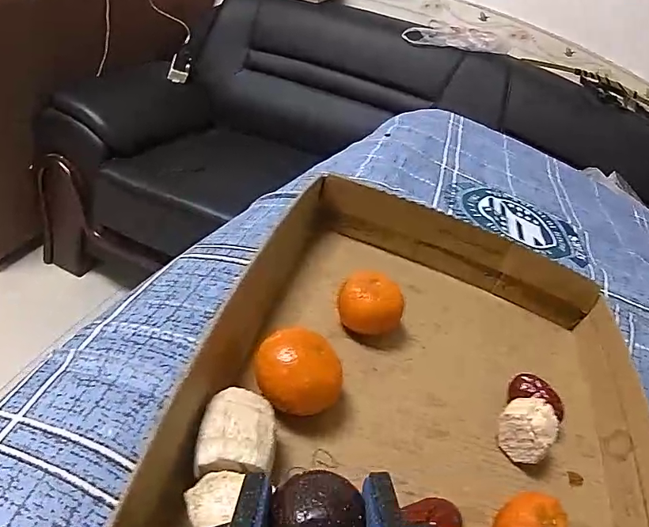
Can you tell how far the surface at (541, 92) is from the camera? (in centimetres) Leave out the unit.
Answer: 124.8
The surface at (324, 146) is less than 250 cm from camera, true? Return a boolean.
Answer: true
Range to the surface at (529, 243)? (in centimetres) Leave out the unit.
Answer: 41.0
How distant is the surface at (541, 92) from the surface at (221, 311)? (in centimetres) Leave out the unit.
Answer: 136.5
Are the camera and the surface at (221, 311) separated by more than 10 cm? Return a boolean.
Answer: true
